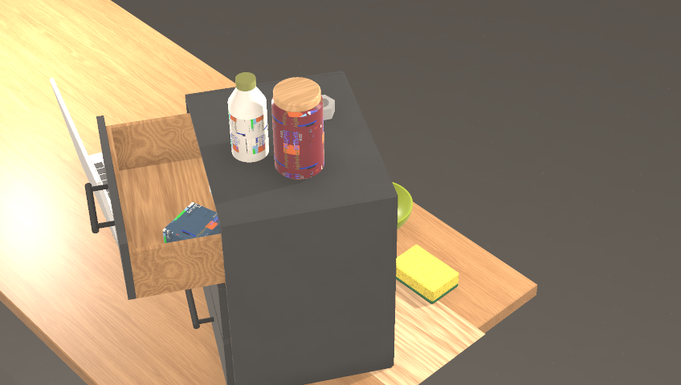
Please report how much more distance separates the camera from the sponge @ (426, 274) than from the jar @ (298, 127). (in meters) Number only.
0.40

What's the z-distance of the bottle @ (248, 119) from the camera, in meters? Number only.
1.94

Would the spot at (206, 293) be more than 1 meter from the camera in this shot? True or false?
True

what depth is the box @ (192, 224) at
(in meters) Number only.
2.03

